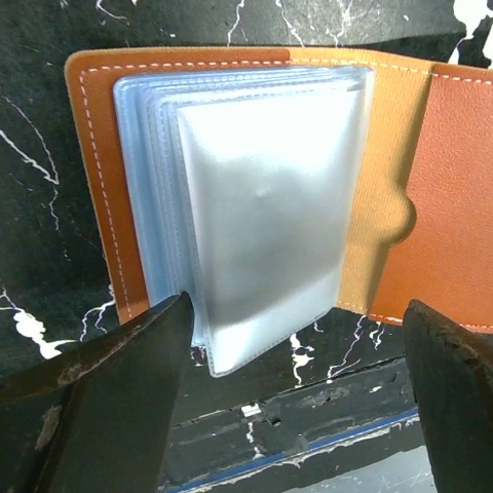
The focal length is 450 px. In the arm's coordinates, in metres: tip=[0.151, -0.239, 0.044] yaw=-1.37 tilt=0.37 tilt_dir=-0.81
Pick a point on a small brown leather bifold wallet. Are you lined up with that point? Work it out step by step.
Small brown leather bifold wallet: at (473, 146)
Where the gripper would land: (289, 291)
Gap right in the image ≈ 0.062 m
Gap up in the image ≈ 0.047 m
Image right, in the arm's axes = (cos(yaw), sin(yaw)) = (cos(-1.37), sin(-1.37)) = (0.199, -0.980)
Image up, in the arm's axes = (-sin(yaw), cos(yaw)) = (0.980, 0.199)
Move = gap right × image right + gap up × image up = 0.062 × (0.199, -0.980) + 0.047 × (0.980, 0.199) = (0.058, -0.051) m
New position = tip + move = (0.151, -0.239) + (0.058, -0.051) = (0.209, -0.290) m
Length of the move = √(0.058² + (-0.051)²) = 0.077 m
Lined up (within 0.02 m)? 0.077 ≥ 0.02, so no
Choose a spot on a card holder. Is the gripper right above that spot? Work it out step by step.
Card holder: at (243, 139)
Where the gripper would land: (289, 291)
Gap right in the image ≈ -0.011 m
Gap up in the image ≈ 0.058 m
Image right, in the arm's axes = (cos(yaw), sin(yaw)) = (cos(-1.37), sin(-1.37)) = (0.199, -0.980)
Image up, in the arm's axes = (-sin(yaw), cos(yaw)) = (0.980, 0.199)
Move = gap right × image right + gap up × image up = -0.011 × (0.199, -0.980) + 0.058 × (0.980, 0.199) = (0.055, 0.022) m
New position = tip + move = (0.151, -0.239) + (0.055, 0.022) = (0.206, -0.217) m
Length of the move = √(0.055² + 0.022²) = 0.059 m
Lined up (within 0.02 m)? 0.059 ≥ 0.02, so no
